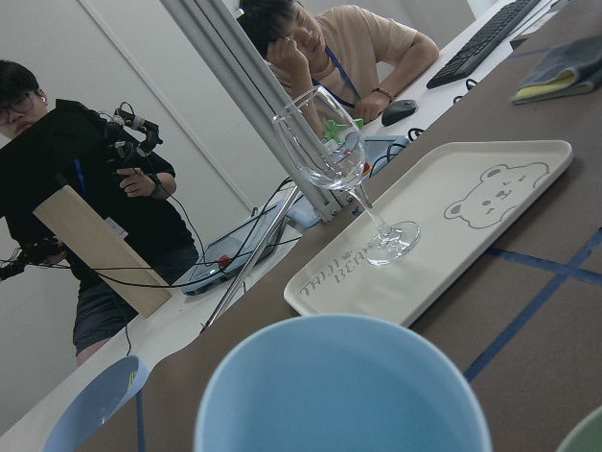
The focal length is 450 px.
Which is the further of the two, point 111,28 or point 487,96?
point 111,28

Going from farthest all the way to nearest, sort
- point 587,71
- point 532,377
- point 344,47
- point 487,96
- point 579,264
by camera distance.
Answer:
point 344,47 → point 487,96 → point 587,71 → point 579,264 → point 532,377

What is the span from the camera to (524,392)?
28.2 centimetres

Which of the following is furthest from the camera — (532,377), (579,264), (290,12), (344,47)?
(344,47)

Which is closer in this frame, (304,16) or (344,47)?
(304,16)

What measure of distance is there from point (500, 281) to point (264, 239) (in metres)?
0.66

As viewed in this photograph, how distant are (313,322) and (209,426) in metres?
0.06

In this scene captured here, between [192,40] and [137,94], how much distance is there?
1.92 metres

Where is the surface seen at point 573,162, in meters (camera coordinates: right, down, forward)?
(0.263, -0.061, 0.430)

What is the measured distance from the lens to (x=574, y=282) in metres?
0.32

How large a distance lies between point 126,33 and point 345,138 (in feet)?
7.21

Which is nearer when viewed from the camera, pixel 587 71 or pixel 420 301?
pixel 420 301

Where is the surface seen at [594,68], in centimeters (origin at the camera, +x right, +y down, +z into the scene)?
(34.2, -18.3, 51.7)

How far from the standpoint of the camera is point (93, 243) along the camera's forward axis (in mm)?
1135

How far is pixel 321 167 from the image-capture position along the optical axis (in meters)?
0.46

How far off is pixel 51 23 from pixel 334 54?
1543mm

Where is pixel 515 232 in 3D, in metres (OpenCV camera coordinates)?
(0.194, 0.006, 0.404)

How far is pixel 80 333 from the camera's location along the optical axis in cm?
141.4

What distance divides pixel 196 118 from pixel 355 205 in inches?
76.70

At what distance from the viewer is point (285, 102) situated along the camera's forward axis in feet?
2.01

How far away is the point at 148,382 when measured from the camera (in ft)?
2.09

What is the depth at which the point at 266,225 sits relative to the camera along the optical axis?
1079mm

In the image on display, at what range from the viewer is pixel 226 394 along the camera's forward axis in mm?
168
